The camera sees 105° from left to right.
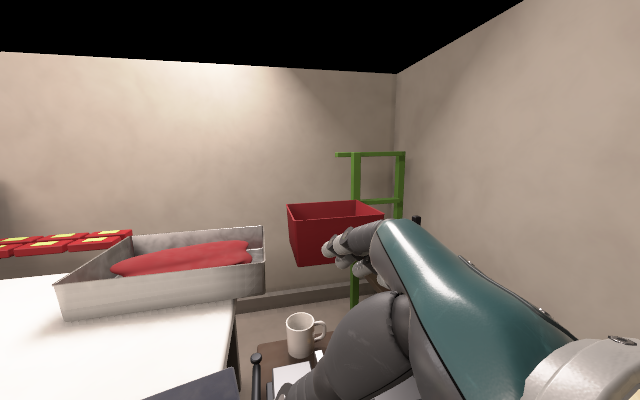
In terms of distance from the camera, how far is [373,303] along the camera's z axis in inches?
3.74

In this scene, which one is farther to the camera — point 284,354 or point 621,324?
point 621,324

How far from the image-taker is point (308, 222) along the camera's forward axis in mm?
1073

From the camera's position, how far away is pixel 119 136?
1630 millimetres

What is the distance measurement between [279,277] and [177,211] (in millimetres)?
927

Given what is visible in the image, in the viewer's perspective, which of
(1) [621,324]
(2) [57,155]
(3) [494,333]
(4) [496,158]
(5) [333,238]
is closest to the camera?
(3) [494,333]

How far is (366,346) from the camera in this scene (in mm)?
89

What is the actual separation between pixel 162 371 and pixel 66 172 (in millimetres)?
1712

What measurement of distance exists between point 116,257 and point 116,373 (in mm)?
630

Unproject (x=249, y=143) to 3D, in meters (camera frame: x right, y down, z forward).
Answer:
(-0.514, -0.412, 1.817)

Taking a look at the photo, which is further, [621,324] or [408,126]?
[408,126]

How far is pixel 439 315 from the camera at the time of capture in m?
0.074

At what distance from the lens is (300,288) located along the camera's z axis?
2.114m

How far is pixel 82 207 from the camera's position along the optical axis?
1.655 m

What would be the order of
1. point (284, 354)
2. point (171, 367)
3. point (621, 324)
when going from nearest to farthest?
point (171, 367)
point (284, 354)
point (621, 324)

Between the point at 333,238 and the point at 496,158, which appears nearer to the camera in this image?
the point at 333,238

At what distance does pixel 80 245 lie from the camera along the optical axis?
127.6 cm

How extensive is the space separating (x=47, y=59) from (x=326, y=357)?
7.568 ft

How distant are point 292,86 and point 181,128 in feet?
2.710

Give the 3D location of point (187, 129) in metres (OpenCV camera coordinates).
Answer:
(-0.910, -0.484, 1.711)

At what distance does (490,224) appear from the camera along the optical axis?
122.7 centimetres

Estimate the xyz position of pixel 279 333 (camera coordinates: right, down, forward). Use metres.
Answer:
(-0.286, 0.943, 1.761)

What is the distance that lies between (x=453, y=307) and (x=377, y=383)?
1.66 inches
